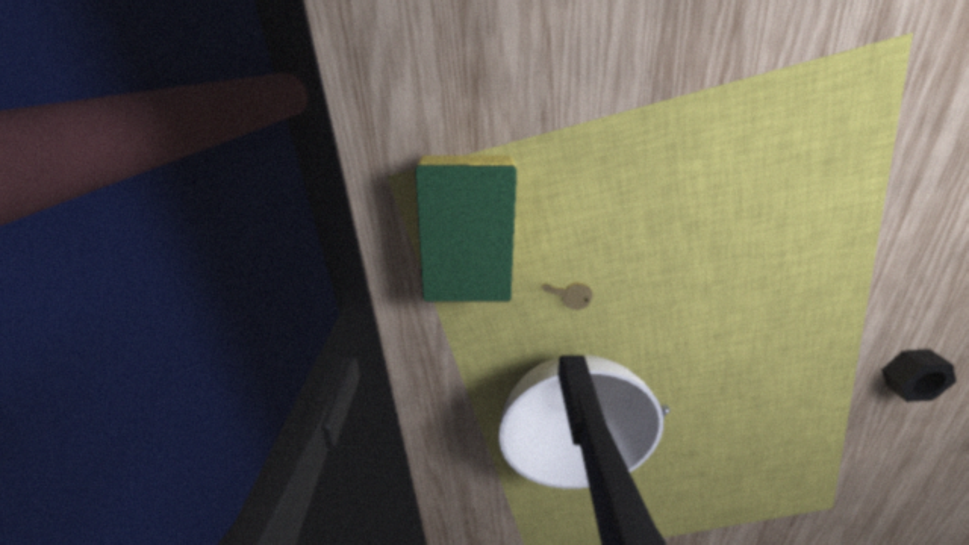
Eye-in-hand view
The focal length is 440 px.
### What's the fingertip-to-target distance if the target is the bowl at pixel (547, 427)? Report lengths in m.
0.254m from the fingertips.

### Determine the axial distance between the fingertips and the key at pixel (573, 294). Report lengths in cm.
Approx. 15.9cm.

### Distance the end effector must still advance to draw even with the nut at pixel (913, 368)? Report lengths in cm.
Approximately 15.0cm.

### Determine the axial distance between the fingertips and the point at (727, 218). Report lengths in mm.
165mm from the fingertips.

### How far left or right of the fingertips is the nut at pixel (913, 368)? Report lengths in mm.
355mm right or so.

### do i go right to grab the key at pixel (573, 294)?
yes

